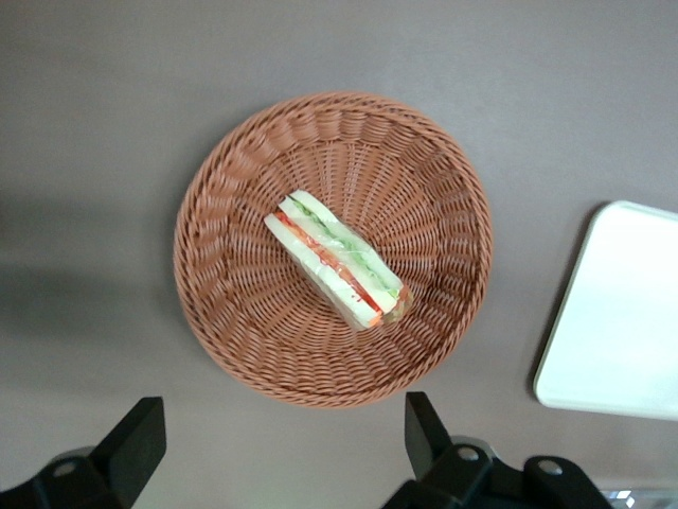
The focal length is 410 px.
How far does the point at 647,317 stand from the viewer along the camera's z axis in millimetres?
527

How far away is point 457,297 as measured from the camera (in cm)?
42.0

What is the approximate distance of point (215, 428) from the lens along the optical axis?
0.449 m

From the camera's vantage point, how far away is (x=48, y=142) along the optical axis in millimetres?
348

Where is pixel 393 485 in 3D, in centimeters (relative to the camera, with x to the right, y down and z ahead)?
(6.6, 28.6, 51.9)

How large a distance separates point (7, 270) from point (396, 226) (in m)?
0.361

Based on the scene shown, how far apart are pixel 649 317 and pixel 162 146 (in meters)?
0.607

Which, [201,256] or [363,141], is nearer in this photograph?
[201,256]

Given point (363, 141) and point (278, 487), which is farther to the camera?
point (278, 487)

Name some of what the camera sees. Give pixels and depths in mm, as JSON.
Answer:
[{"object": "tray", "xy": [614, 319], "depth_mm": 516}, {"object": "sandwich", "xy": [339, 260], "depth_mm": 328}, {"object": "basket", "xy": [245, 319], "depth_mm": 409}]

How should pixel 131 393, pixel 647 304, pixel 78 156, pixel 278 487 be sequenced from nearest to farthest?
pixel 78 156
pixel 131 393
pixel 278 487
pixel 647 304

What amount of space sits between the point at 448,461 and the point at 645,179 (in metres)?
0.516

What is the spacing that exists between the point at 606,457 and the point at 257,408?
500mm

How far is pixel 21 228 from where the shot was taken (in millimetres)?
361

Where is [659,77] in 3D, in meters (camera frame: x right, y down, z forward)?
(0.345, -0.198, 0.445)

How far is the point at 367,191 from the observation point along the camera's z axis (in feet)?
1.317

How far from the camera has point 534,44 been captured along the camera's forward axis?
409 millimetres

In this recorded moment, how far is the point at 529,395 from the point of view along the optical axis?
1.718ft
